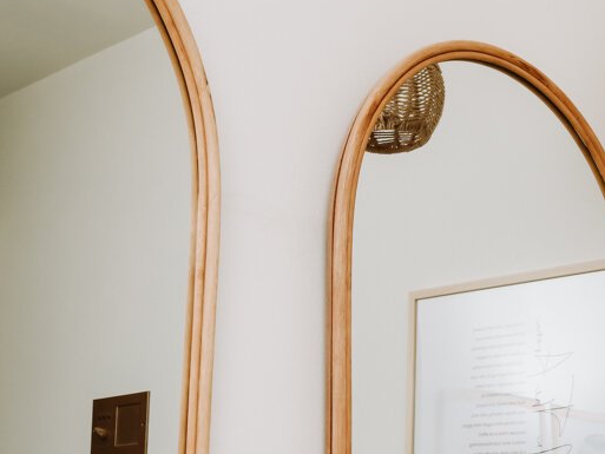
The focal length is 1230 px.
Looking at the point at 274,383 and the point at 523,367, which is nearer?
the point at 274,383

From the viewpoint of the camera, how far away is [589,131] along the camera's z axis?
203 cm

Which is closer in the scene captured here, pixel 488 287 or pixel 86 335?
pixel 86 335

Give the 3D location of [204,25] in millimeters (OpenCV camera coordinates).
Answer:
(-122, -250, 1515)

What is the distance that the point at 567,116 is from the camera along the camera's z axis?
6.55ft

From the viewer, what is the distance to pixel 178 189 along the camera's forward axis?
143 centimetres

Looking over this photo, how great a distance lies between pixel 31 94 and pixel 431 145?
0.63 metres

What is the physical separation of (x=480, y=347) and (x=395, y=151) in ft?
1.00

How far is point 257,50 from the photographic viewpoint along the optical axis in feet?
5.15

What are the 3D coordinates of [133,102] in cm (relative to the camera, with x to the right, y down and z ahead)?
(-20, -15, 142)

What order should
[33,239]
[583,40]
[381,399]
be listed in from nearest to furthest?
[33,239] → [381,399] → [583,40]

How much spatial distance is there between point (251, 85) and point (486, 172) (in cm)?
44

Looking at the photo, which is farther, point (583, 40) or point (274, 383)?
point (583, 40)

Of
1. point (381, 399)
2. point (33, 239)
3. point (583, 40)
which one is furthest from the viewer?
point (583, 40)

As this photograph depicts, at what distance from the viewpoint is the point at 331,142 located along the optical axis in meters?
1.64

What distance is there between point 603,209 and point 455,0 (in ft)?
1.41

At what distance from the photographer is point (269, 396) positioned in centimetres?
148

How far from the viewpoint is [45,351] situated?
51.4 inches

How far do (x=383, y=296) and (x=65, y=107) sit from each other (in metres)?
0.51

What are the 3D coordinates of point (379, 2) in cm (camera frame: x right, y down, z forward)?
(11, -32, 176)

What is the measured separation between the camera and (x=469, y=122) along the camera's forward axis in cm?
183

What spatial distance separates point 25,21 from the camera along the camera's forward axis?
1347 mm

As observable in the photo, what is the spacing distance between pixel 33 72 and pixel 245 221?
32 centimetres
